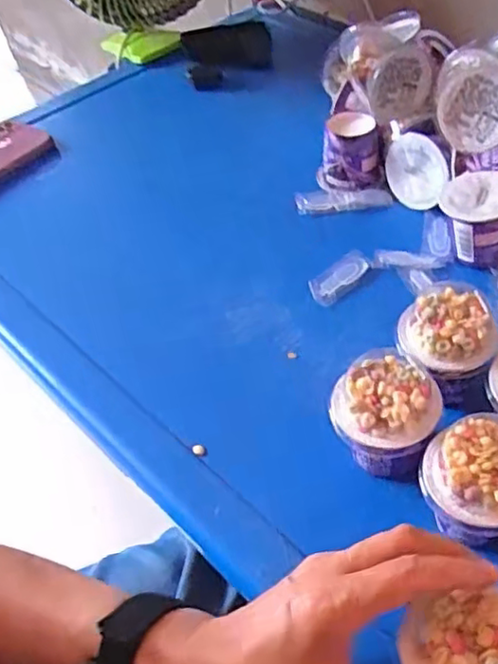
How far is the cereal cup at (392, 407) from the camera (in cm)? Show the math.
Edge pixels: (385, 349), (385, 478)
Physical size ≈ 8.6 cm
Size in pixels = 478 − 349 = 129 px
Focal length ≈ 630 px
Distance = focal length × physical size / size in pixels = 630 × 8.6 / 129 = 42.0 cm
